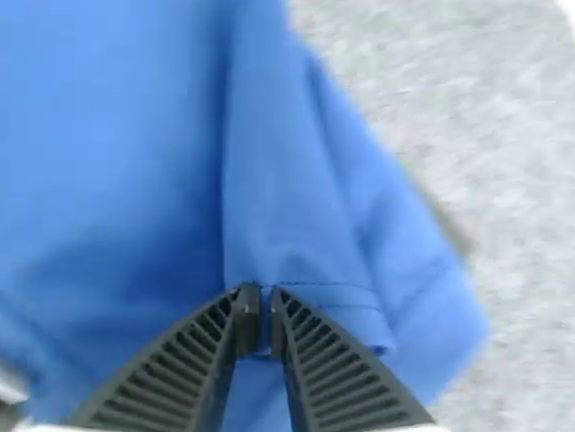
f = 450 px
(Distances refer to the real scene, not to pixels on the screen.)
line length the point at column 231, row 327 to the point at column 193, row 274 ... 6.5cm
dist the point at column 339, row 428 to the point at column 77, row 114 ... 14.7cm
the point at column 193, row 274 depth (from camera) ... 17.5cm
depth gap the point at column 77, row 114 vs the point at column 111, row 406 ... 8.8cm
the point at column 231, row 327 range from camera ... 11.4cm
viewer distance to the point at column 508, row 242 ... 25.4cm
